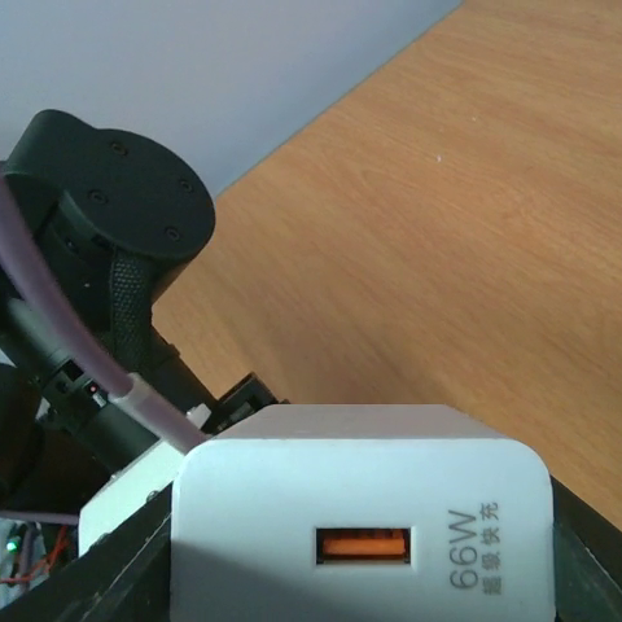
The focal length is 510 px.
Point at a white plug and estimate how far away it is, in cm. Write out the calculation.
Position in the image: (316, 512)
Edge pixels: (172, 513), (552, 513)
Size in the image = 552 - 172 = 380 px
Physical size ≈ 5.1 cm
Distance from the camera = focal length × physical size / size in the image = 510 × 5.1 / 380 = 6.8 cm
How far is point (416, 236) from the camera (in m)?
0.453
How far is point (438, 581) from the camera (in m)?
0.065
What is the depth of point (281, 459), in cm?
6.7
